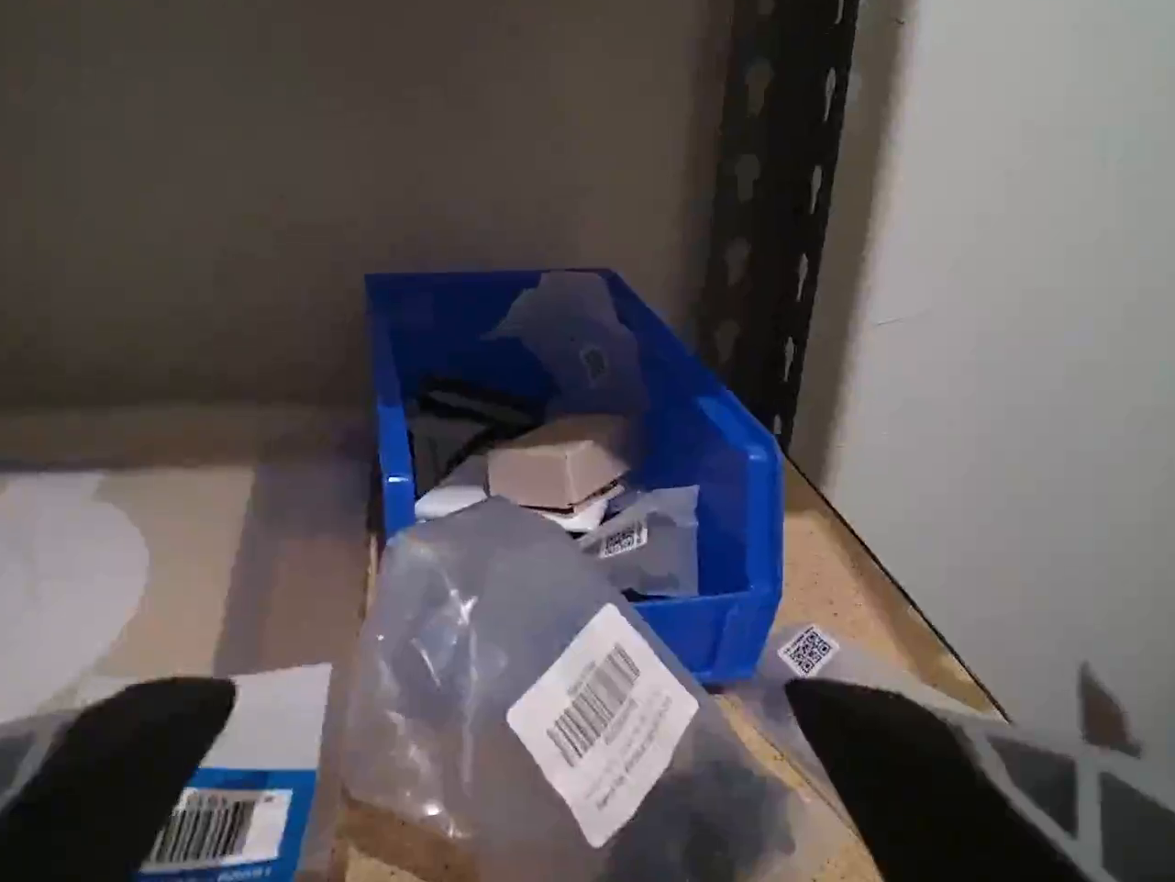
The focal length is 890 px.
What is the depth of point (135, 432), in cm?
30.0
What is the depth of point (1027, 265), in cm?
43.7
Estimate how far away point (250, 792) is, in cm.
15.2
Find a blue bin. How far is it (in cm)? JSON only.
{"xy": [426, 321], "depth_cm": 36.9}
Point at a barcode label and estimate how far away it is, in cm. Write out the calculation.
Location: (606, 720)
Edges: (547, 669), (657, 778)
Size in the image = √((657 - 547)² + (778 - 669)²) = 155 px
Real size ≈ 3.0 cm
Distance = focal length × real size / size in the image = 890 × 3.0 / 155 = 17.2 cm
